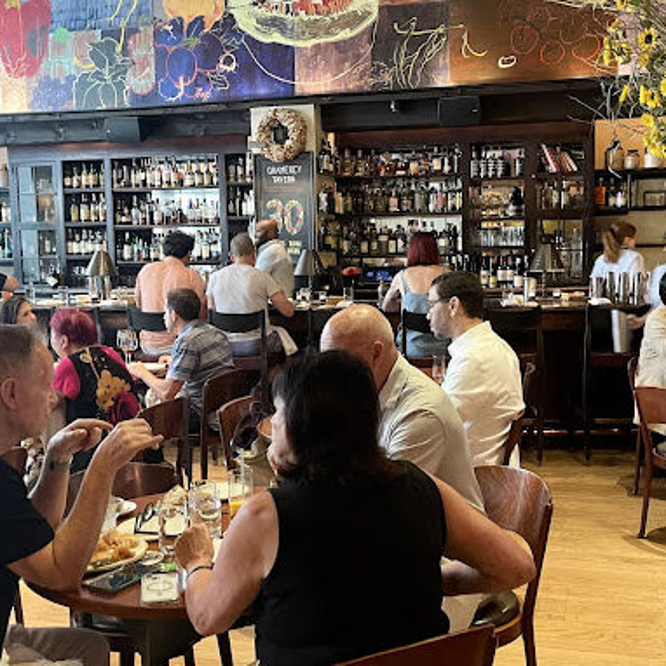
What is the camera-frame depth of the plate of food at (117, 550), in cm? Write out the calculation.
Edge pixels: (86, 568), (147, 545)
True size across the line of sight ≈ 17.9 cm
Size in the image = √((147 - 86)² + (568 - 545)²) = 65 px
Focal length ≈ 890 px
Depth = focal length × true size / size in the image = 890 × 17.9 / 65 = 245.1 cm
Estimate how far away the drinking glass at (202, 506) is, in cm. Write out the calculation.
Edge pixels: (211, 483), (213, 539)
True size across the line of sight ≈ 16.3 cm
Size in the image = √((213 - 211)² + (539 - 483)²) = 56 px
Depth = focal length × true size / size in the image = 890 × 16.3 / 56 = 259.1 cm
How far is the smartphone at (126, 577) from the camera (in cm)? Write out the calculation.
Edge pixels: (88, 589), (160, 563)
True size across the line of sight ≈ 19.8 cm
Size in the image = √((160 - 88)² + (589 - 563)²) = 77 px
Depth = focal length × true size / size in the image = 890 × 19.8 / 77 = 228.9 cm
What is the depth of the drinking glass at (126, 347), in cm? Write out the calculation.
Edge pixels: (126, 328), (127, 362)
True size across the line of sight ≈ 21.9 cm
Size in the image = √((127 - 126)² + (362 - 328)²) = 34 px
Depth = focal length × true size / size in the image = 890 × 21.9 / 34 = 573.3 cm
